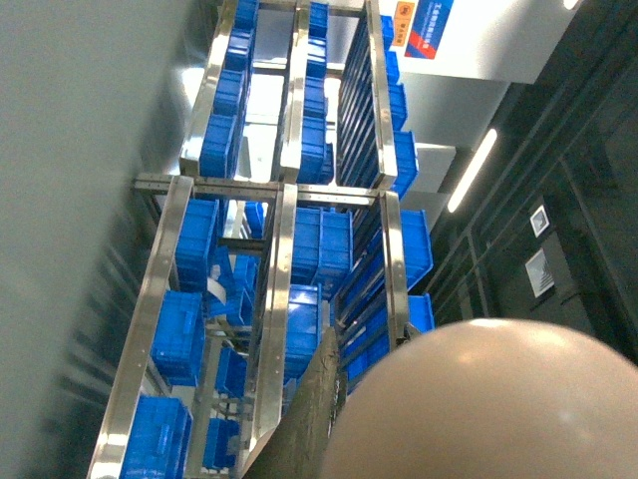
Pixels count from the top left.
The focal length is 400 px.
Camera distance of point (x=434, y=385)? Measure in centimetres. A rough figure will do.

7 cm.

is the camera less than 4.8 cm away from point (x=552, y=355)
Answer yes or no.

No.

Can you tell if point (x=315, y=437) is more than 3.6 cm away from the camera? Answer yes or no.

Yes.

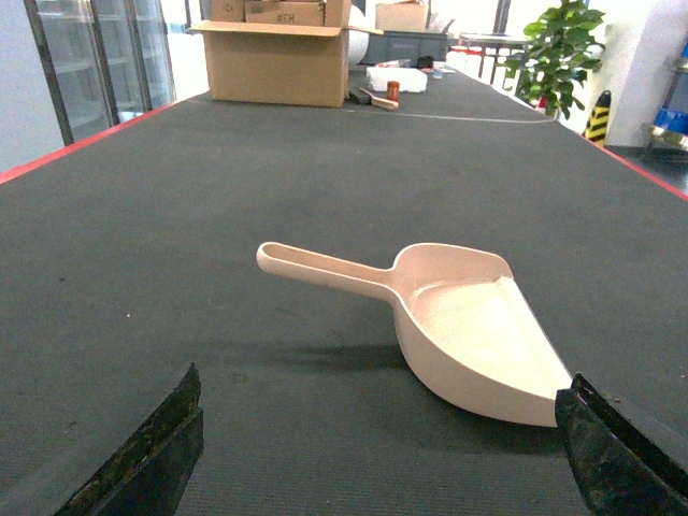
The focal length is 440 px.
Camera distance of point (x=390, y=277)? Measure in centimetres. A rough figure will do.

41 cm.

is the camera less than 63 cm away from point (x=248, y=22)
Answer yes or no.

No.

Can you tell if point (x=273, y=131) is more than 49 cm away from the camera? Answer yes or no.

Yes.

